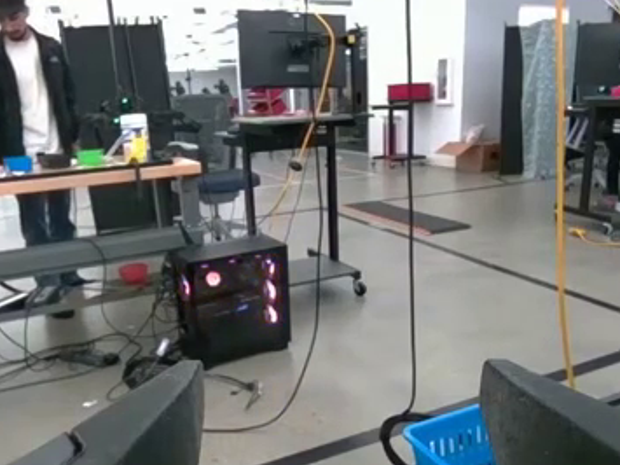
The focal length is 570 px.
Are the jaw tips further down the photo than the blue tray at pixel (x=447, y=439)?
No.
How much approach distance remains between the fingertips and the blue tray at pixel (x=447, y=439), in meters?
It's 0.189 meters.
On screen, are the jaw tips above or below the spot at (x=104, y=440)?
The jaw tips appear above the spot at (x=104, y=440) in the shot.
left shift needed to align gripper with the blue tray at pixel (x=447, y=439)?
No.
